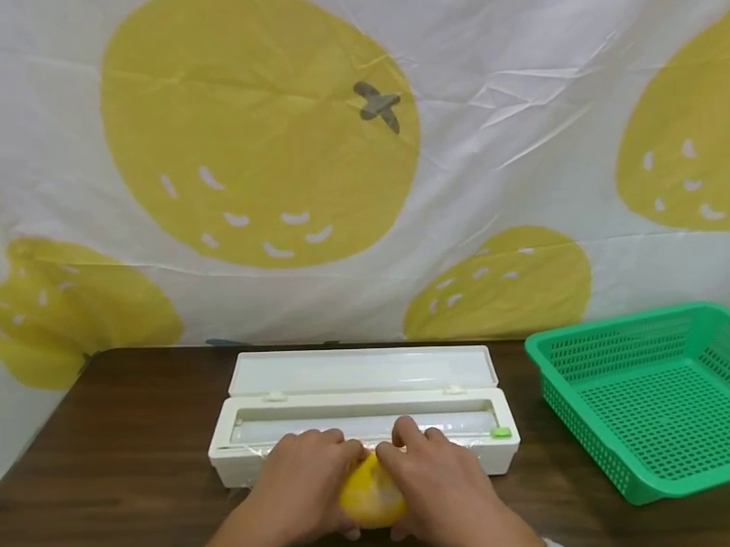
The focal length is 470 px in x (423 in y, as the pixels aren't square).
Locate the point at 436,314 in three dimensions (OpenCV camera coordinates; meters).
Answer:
(0.110, 0.069, 0.714)

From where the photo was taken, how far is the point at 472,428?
539mm

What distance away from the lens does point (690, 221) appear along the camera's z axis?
0.663m

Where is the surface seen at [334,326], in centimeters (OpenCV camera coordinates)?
(-4.5, 8.9, 71.0)

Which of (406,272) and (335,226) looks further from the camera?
(406,272)

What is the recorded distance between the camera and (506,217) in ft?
2.027

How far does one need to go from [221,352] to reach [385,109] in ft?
1.672

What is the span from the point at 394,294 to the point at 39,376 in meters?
0.473

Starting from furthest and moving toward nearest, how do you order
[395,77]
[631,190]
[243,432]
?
[631,190] → [243,432] → [395,77]

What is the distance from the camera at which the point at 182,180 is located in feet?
1.731

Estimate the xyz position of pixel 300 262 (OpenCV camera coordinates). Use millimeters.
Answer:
(-81, -15, 605)

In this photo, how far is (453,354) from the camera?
0.612 meters

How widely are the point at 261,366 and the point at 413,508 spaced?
285 millimetres

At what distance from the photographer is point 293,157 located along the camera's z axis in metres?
0.504

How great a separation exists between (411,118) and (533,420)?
0.465 m

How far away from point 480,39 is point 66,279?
582 mm

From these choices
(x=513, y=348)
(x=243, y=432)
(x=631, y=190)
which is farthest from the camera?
(x=513, y=348)

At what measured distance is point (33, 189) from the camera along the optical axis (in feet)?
1.789

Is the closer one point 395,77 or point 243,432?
point 395,77

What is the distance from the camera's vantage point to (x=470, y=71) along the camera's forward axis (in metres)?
0.473

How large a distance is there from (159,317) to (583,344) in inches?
24.07

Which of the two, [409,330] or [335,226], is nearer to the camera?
[335,226]

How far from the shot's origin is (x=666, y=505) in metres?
0.508
